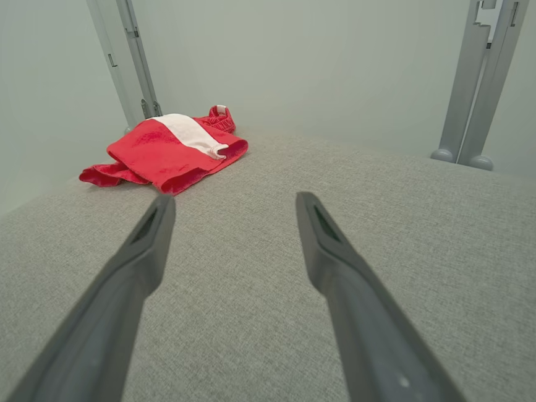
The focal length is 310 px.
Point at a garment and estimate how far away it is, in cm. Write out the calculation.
Location: (178, 147)
Edges: (109, 186), (231, 117)
Size in pixels = √((231 - 109)² + (186 - 117)²) = 140 px
True size ≈ 20.6 cm
Distance from the camera = focal length × true size / size in pixels = 310 × 20.6 / 140 = 45.6 cm
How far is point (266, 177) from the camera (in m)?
0.356
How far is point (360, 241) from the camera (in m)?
0.247
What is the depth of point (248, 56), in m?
0.815
